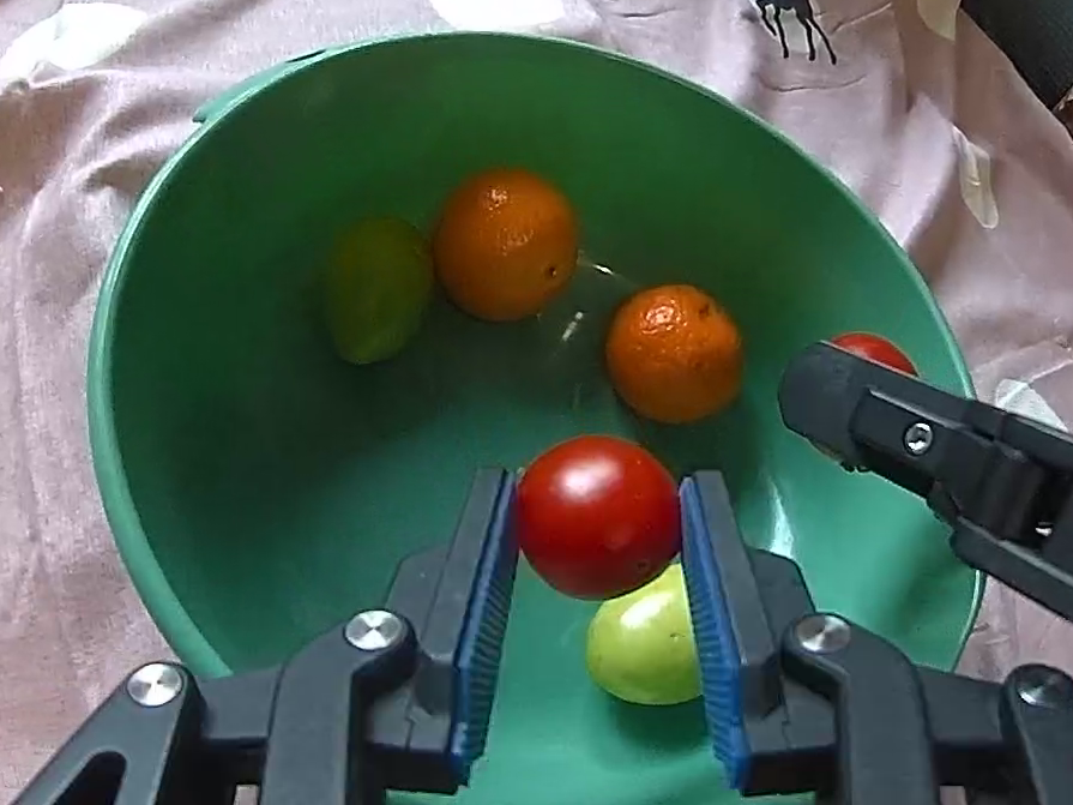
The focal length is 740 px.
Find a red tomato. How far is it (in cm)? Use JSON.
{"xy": [601, 522], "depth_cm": 11.4}
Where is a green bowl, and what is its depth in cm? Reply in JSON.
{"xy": [267, 479], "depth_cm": 17.1}
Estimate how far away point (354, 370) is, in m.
0.204
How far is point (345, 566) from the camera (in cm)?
17.2
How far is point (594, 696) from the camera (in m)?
0.173
